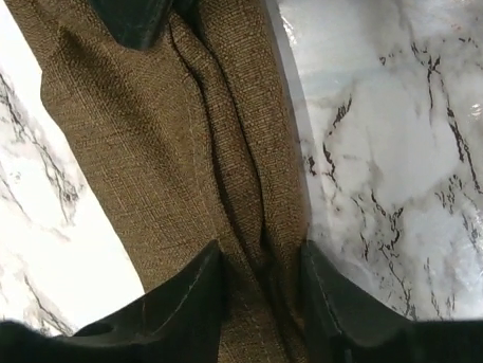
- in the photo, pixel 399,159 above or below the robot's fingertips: above
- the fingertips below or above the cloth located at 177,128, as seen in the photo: below
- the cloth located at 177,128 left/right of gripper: left
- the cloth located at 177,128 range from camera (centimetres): 14.2
